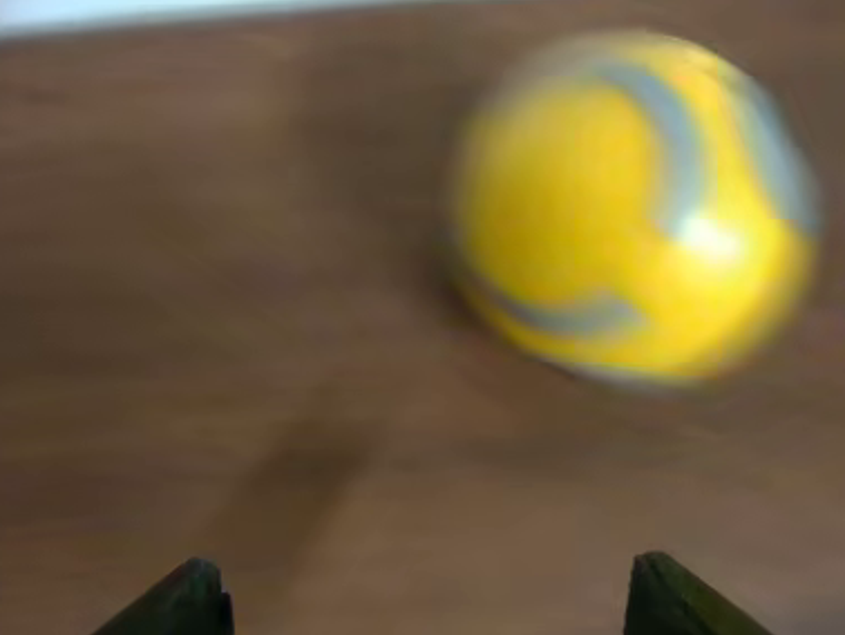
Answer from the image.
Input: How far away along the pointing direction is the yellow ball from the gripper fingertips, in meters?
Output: 0.040m
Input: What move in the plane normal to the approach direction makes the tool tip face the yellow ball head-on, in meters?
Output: Right by 0.032m; up by 0.040m
